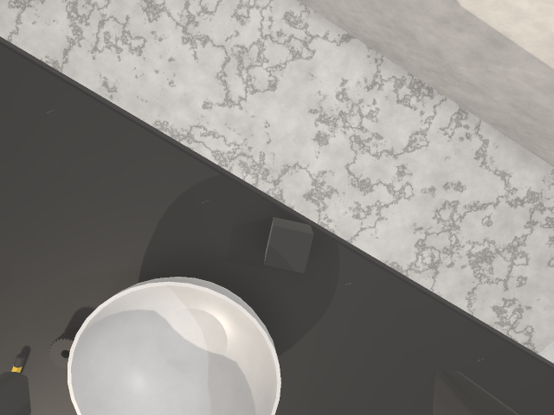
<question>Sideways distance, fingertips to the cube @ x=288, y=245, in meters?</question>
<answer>right by 0.023</answer>
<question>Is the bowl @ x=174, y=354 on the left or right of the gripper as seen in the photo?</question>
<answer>left</answer>
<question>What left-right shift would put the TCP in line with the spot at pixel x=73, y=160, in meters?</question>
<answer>left by 0.167</answer>
